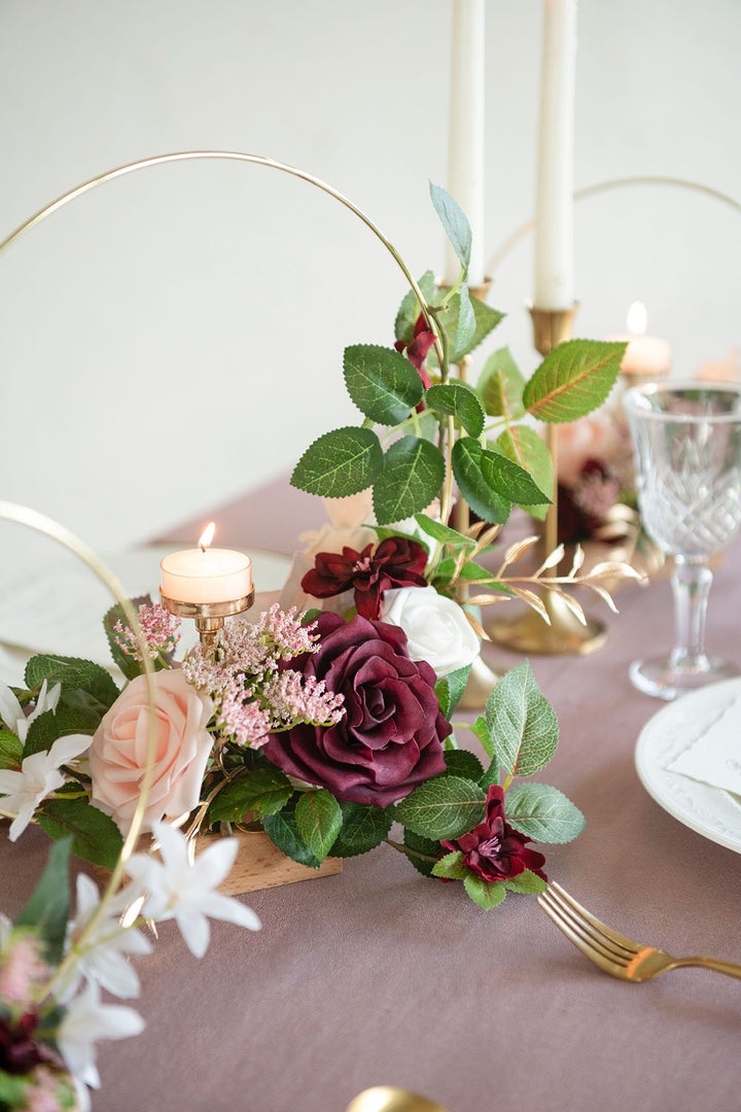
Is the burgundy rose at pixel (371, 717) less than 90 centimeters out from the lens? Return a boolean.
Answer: true
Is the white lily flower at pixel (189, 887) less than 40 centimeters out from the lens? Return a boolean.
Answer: false
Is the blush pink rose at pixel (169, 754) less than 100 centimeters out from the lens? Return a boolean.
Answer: true
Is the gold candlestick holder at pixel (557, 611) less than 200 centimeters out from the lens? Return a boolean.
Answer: true
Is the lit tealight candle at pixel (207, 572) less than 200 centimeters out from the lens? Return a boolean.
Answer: true
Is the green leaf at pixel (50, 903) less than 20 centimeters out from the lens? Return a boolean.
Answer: false
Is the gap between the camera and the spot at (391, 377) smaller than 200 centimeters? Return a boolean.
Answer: true
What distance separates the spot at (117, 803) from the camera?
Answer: approximately 60.7 centimeters
